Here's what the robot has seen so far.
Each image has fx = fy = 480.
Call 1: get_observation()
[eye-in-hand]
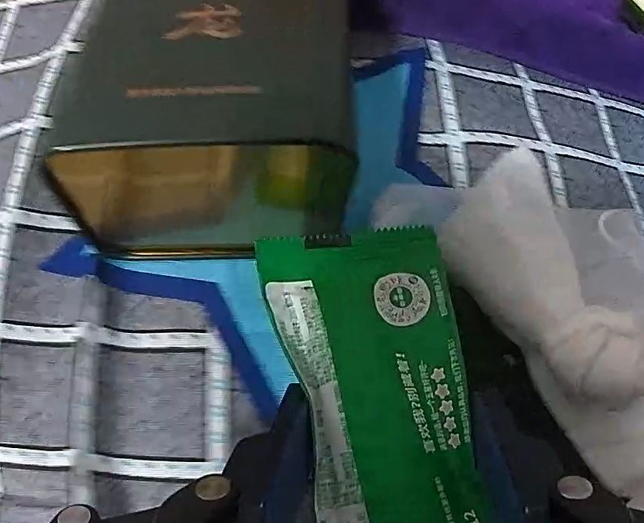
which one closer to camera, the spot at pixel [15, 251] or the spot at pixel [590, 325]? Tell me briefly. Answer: The closer one is the spot at pixel [590, 325].
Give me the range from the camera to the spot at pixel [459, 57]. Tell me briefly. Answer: Looks like 197 mm.
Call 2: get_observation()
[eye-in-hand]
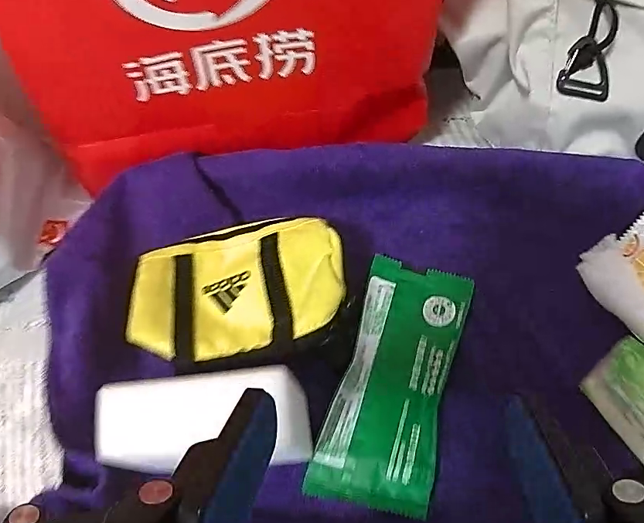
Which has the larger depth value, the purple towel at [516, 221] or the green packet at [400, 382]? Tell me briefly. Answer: The more distant is the purple towel.
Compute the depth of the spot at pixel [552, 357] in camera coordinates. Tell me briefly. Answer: Its depth is about 219 mm.
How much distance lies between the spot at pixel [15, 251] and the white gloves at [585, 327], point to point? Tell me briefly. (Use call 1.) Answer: It's about 183 mm.
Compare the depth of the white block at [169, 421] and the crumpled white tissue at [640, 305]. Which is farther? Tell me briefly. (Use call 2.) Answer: The farther one is the crumpled white tissue.
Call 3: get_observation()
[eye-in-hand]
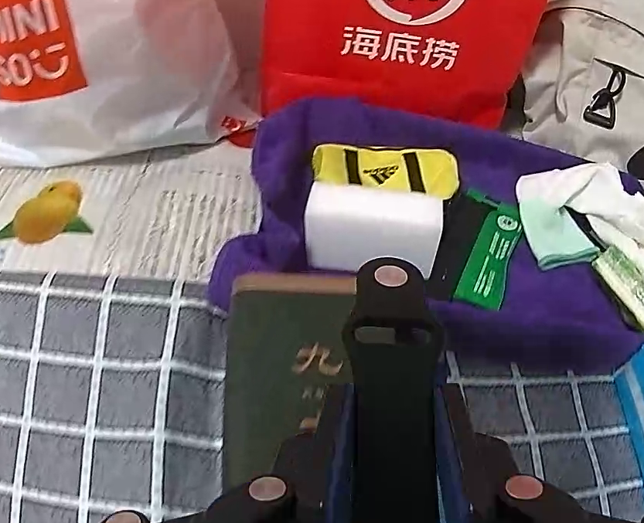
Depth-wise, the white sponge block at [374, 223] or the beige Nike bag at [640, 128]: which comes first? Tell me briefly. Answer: The closer one is the white sponge block.
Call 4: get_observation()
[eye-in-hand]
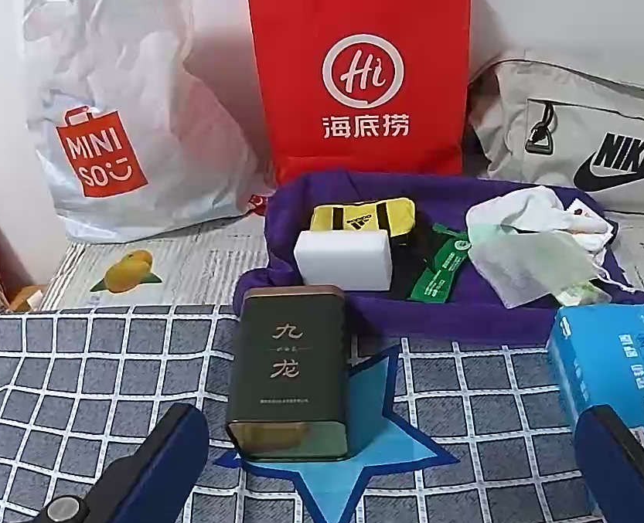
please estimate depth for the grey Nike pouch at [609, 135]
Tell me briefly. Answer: It's roughly 466 mm from the lens.
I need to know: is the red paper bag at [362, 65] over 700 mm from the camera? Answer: No
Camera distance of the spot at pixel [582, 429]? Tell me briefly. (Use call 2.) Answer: It's roughly 194 mm from the lens.
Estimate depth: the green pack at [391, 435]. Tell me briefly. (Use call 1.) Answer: 111 mm, roughly.
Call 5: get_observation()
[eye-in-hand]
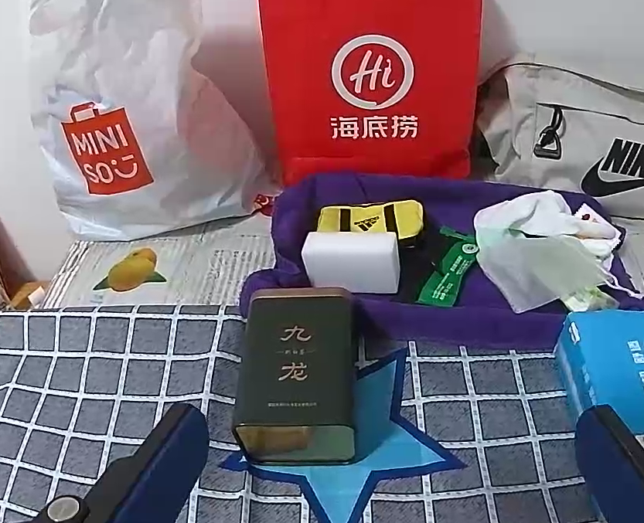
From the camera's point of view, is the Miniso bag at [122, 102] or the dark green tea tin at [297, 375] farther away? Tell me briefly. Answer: The Miniso bag lies farther out.
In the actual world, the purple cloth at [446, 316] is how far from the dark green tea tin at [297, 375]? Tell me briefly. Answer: Approximately 137 mm.
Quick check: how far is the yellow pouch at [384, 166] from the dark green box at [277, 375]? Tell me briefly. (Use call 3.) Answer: ~210 mm
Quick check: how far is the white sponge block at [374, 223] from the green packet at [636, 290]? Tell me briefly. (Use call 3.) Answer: About 191 mm apart.
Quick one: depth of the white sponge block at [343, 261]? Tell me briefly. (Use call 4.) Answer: 415 mm or so.
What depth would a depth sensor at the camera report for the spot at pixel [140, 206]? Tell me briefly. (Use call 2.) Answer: Roughly 255 mm.
